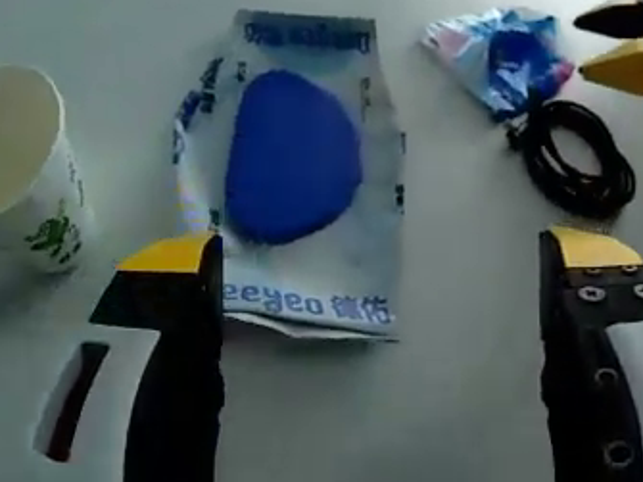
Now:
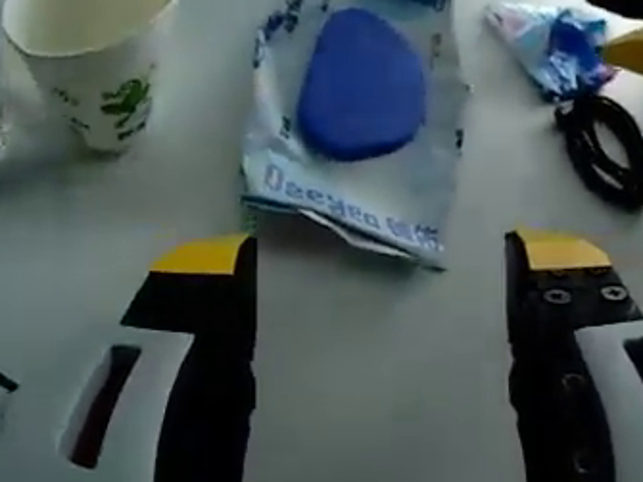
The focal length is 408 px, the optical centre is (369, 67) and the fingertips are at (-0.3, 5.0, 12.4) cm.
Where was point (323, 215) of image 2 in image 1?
[259, 314]
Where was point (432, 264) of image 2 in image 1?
[383, 337]
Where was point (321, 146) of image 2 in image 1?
[253, 234]
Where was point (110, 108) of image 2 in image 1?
[39, 246]
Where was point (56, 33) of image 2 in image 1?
out of view
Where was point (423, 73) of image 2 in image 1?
[355, 127]
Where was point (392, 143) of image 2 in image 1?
[329, 212]
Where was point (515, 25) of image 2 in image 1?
[454, 45]
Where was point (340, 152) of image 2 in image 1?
[273, 236]
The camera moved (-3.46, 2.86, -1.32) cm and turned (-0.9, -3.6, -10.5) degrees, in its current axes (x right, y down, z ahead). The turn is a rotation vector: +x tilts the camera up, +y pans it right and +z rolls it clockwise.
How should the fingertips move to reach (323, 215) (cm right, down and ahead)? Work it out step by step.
Same point in image 1: (259, 314)
Lens distortion: too large to triangulate
Depth by eye ≈ 15.9 cm
Right of the camera ≈ -1.9 cm
Down from the camera ≈ 6.1 cm
Offset = (right, down, depth) - fingertips = (-1.9, 6.1, 15.9) - (-0.3, 5.0, 12.4) = (-1.6, 1.1, 3.5) cm
Between the fingers? no
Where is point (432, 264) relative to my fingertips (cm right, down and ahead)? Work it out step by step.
Same point in image 1: (383, 337)
Lens distortion: too large to triangulate
Depth by eye ≈ 17.1 cm
Right of the camera ≈ 2.9 cm
Down from the camera ≈ 9.1 cm
Offset = (right, down, depth) - fingertips = (2.9, 9.1, 17.1) - (-0.3, 5.0, 12.4) = (3.2, 4.1, 4.7) cm
Between the fingers? no
